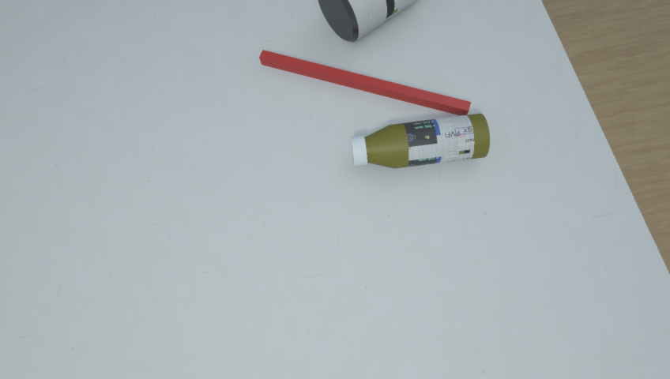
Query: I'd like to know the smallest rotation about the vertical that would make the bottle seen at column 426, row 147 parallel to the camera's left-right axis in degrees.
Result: 6 degrees
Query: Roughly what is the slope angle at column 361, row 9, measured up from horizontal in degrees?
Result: 55 degrees
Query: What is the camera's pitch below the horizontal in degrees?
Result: 71 degrees
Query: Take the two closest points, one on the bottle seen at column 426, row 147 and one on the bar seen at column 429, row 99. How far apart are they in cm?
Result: 1.3 centimetres
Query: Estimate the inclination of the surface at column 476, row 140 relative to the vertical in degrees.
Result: 54 degrees
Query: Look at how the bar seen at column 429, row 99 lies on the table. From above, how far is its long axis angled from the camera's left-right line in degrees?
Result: 19 degrees
